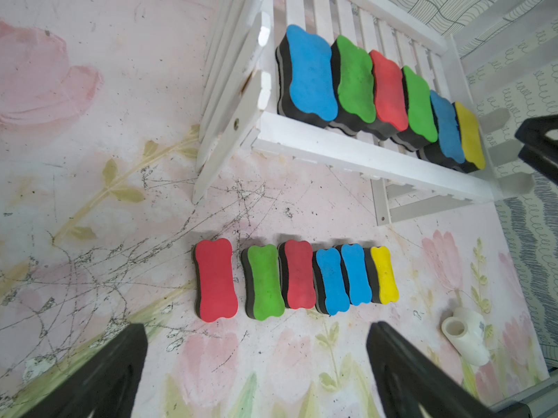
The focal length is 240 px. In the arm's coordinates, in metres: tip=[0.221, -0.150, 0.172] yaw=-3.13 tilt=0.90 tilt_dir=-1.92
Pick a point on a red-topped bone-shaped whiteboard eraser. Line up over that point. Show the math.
Red-topped bone-shaped whiteboard eraser: at (216, 295)
Where the gripper would land: (192, 314)
Offset right in the picture: about 0.018 m
Offset up in the picture: about 0.017 m
Picture right, in the arm's axes = (cos(yaw), sin(yaw)) = (cos(-3.13), sin(-3.13)) = (-1.000, -0.012)
Picture up, in the arm's axes = (-sin(yaw), cos(yaw)) = (0.012, -1.000)
Move = offset right * picture right + offset up * picture up = 0.018 * (-1.000, -0.012) + 0.017 * (0.012, -1.000) = (-0.018, -0.017) m
Goal = tip + move = (0.221, -0.150) + (-0.018, -0.017) = (0.203, -0.167) m
Length of the move = sqrt((-0.018)^2 + (-0.017)^2) = 0.025 m
Lined up before moving (within 0.02 m)? 0.025 >= 0.02, so no
